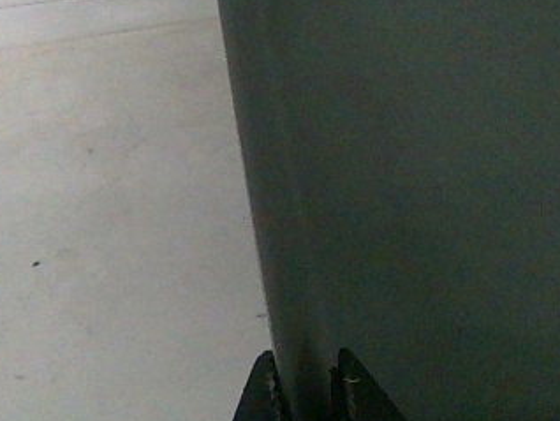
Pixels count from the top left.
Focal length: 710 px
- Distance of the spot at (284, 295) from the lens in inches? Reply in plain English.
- The spot at (284, 295) sits about 4.5 in away.
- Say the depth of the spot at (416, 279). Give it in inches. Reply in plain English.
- 4.7 in.
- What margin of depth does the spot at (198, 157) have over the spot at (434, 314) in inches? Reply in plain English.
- Close to 6.7 in.
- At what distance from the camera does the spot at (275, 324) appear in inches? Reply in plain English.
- Maybe 4.3 in.
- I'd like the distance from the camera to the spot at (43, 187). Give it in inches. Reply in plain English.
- That's 11.2 in.
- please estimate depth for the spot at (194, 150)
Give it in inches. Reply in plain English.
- That's 11.4 in.
